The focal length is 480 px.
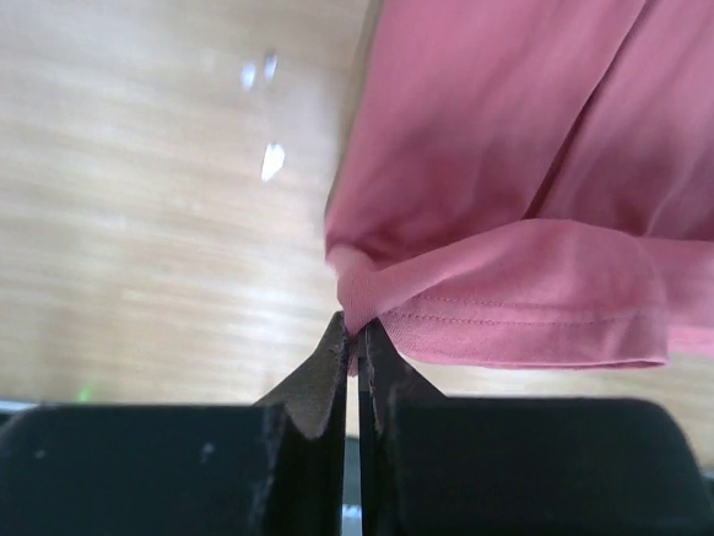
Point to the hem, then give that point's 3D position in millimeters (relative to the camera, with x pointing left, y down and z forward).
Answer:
(526, 318), at (-59, 18, 166)

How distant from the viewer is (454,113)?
0.691 feet

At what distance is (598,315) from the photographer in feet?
0.574

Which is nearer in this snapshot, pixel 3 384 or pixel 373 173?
pixel 373 173

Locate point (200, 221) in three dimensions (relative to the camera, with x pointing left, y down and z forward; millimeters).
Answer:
(81, -24, 252)

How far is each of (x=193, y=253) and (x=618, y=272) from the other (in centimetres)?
20.7

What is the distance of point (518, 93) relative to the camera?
20.6 cm

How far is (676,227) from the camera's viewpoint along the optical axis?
25.3 centimetres

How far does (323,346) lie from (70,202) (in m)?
0.191

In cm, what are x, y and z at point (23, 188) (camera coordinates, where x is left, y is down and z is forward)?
(16.1, -3.9, 23.4)

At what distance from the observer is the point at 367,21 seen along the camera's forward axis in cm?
19.6

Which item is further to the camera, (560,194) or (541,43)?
(560,194)

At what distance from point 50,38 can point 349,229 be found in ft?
0.482

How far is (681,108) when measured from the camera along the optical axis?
210 millimetres

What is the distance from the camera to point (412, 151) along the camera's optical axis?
0.719 ft

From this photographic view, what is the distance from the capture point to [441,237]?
0.764 ft

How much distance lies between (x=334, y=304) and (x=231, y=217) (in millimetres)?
83

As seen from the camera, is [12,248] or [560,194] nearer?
[560,194]
